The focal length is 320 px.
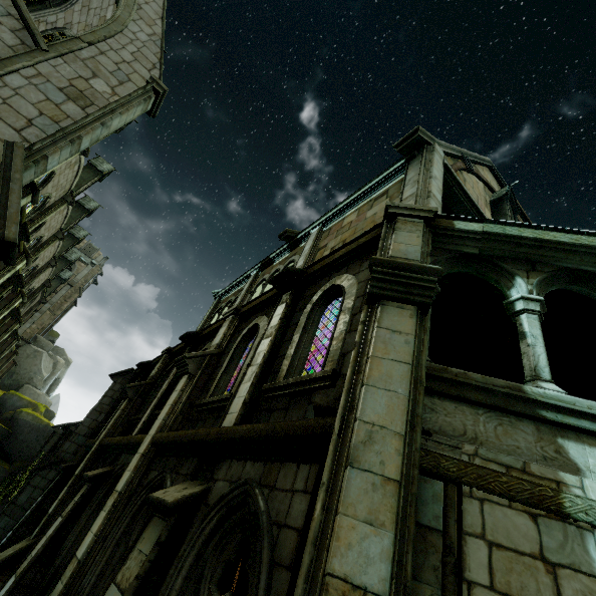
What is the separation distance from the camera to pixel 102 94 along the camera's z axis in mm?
8406

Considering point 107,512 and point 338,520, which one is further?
point 107,512

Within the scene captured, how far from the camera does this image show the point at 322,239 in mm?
11517

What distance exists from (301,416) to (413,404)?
5.16 ft

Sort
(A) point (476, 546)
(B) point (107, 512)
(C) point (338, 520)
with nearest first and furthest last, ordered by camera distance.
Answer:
1. (C) point (338, 520)
2. (A) point (476, 546)
3. (B) point (107, 512)

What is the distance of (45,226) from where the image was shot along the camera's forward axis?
25213mm

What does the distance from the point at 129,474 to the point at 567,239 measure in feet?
26.4

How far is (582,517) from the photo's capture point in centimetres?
249

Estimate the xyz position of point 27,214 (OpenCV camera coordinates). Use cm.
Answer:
(-1849, -572, 2154)

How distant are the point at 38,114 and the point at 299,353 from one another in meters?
8.05

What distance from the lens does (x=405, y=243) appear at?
4513mm

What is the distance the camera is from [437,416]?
10.7 ft

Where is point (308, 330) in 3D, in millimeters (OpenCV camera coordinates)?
(180, 553, 5434)

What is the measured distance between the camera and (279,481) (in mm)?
3230

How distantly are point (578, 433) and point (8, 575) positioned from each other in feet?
39.5

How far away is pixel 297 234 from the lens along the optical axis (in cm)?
1335

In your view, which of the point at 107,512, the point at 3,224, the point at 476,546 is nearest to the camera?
the point at 476,546

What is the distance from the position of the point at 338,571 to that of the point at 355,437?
0.85m

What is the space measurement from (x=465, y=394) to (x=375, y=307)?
1244mm

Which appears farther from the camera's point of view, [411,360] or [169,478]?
[169,478]

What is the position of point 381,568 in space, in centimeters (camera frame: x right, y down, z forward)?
(54, 173, 208)

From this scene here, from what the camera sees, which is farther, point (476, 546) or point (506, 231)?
point (506, 231)

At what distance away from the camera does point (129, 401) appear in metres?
10.6
